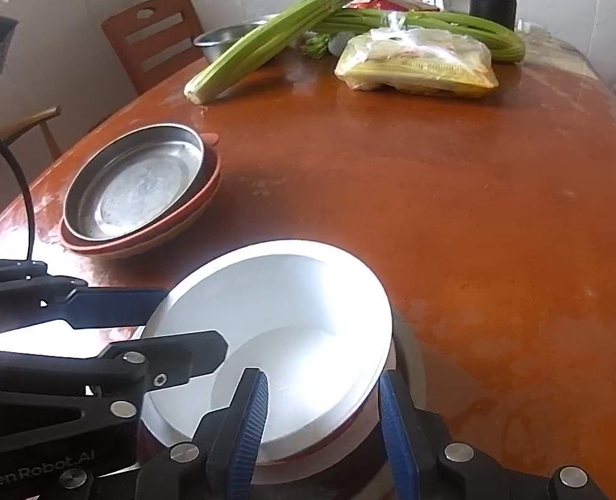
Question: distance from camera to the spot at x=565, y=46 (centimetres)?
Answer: About 74 cm from the camera.

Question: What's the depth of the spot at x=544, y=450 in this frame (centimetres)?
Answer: I'd estimate 15 cm.

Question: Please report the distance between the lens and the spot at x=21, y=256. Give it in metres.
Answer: Somewhere near 0.32 m.

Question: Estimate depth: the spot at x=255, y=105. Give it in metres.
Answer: The spot at x=255, y=105 sits about 0.48 m away.

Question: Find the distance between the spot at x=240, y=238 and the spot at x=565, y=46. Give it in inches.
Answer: Approximately 40 in.

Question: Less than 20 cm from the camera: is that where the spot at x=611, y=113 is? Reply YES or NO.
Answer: NO

